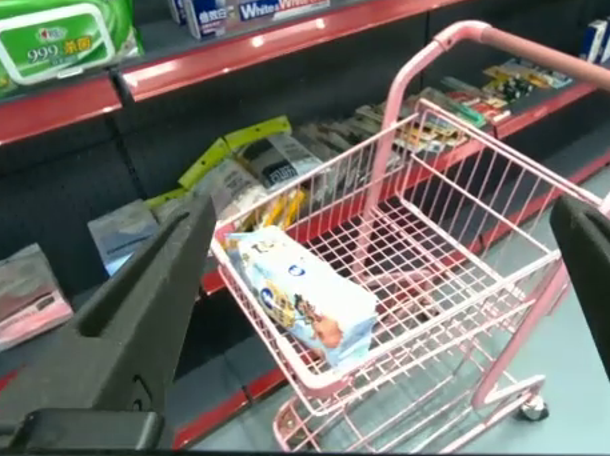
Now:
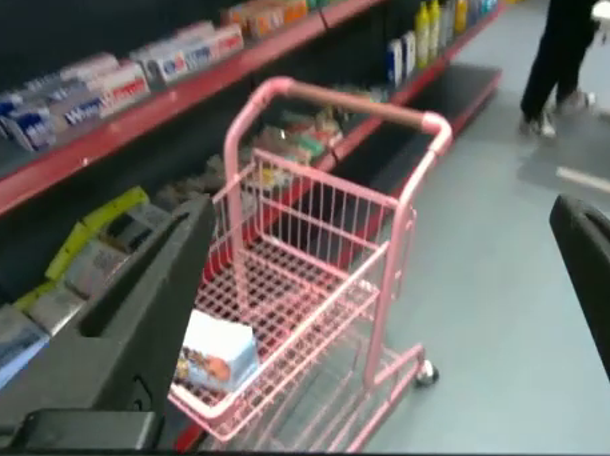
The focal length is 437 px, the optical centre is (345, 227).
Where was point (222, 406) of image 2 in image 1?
[324, 378]
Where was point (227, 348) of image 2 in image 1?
[344, 312]
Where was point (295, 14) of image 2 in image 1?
out of view
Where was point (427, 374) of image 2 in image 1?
[535, 408]
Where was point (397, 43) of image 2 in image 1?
[601, 22]
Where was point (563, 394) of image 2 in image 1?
out of view
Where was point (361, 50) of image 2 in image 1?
[551, 25]
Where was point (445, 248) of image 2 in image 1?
hidden
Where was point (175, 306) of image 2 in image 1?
on the gripper
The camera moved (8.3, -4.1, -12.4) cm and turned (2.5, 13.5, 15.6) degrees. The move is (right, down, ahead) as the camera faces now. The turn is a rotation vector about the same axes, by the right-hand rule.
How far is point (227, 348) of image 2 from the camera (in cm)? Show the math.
Match in image 1: (344, 312)
Lens distortion: small
Without the rotation = (344, 312) rotated by (-2.5, -13.5, -15.6) degrees = (267, 345)
Parallax in x = 267 - 227 = 40 px
Pixels from centre = 267 - 345 = -78 px
Depth = (focal length * move right - pixels from centre * move ahead) / parallax = (437 * 8.3 - (-78) * (-12.4)) / 40 = (3627.1 - 967.2) / 40 = 2659.9 / 40 = 66.5 cm
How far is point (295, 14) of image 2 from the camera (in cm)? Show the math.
Match in image 1: out of view, so can't triangulate
Depth: about 109.9 cm
